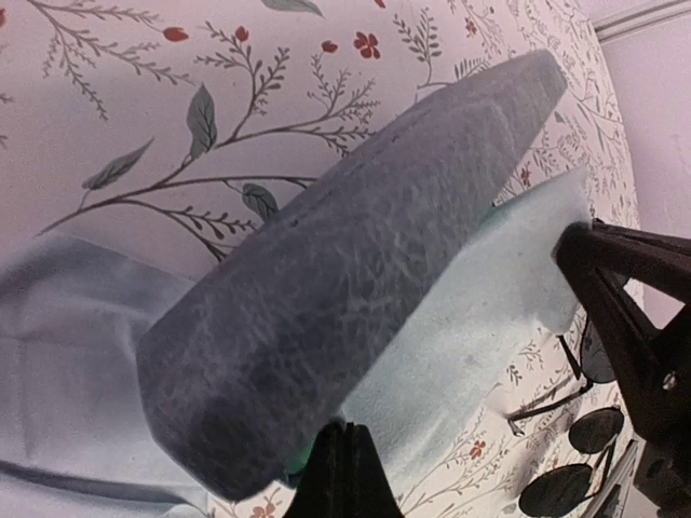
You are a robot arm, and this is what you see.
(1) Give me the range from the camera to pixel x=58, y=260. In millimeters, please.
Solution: 93
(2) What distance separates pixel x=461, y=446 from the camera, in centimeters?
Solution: 18.5
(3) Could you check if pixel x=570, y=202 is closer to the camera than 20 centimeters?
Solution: yes
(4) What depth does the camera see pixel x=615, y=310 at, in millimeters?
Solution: 105
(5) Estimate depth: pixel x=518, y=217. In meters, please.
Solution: 0.108
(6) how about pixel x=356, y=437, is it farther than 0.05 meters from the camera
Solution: yes
